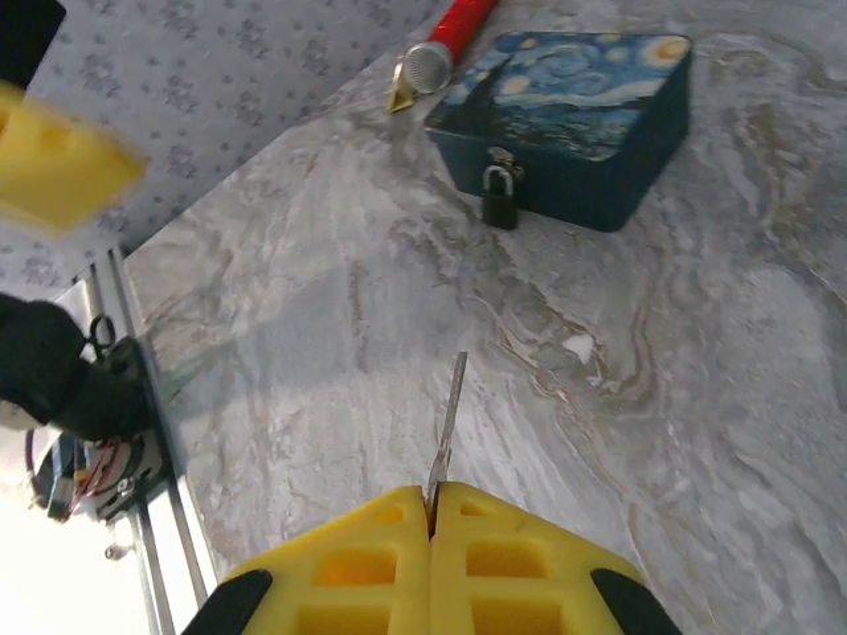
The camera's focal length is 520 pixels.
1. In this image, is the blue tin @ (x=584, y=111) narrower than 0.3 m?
yes
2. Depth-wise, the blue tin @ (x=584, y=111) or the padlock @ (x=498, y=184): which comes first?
blue tin
